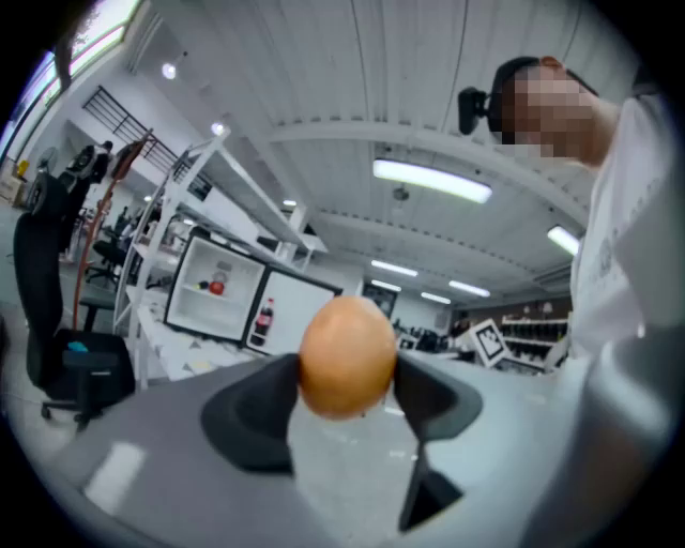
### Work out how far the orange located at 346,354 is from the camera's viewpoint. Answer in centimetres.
I'd say 7.3 centimetres.

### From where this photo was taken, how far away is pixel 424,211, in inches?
Somewhere near 88.9 inches.

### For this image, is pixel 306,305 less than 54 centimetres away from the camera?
no

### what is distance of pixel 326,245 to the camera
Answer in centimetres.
That's 481.1 centimetres.

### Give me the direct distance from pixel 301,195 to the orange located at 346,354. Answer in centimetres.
Best guess: 294.2 centimetres.

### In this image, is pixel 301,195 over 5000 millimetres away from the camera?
no

